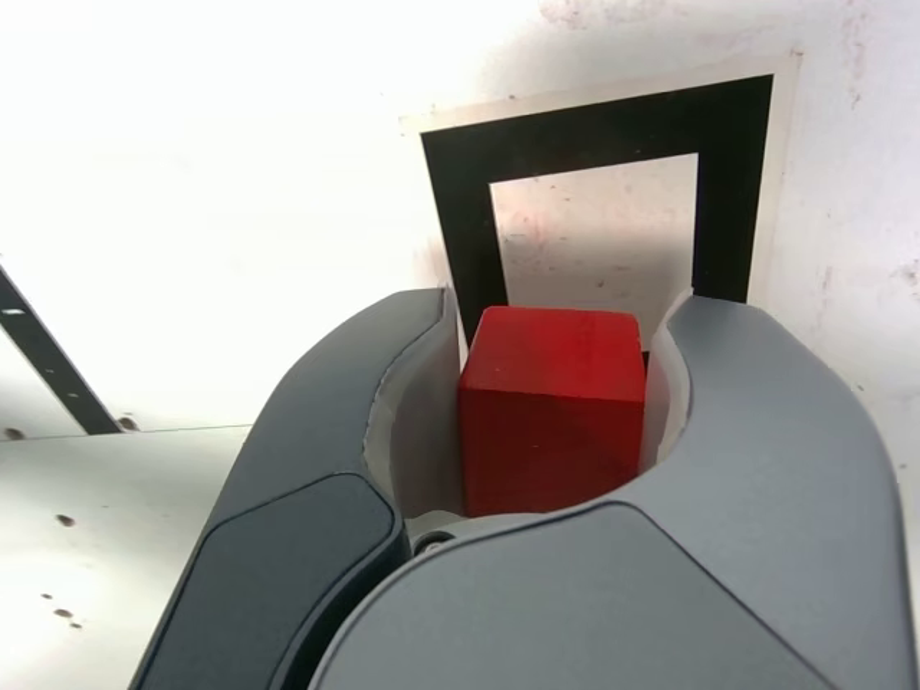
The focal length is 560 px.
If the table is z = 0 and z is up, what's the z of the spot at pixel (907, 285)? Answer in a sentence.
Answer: Its height is 0.0 inches.
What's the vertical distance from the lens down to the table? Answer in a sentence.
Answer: It's 6.7 inches up.
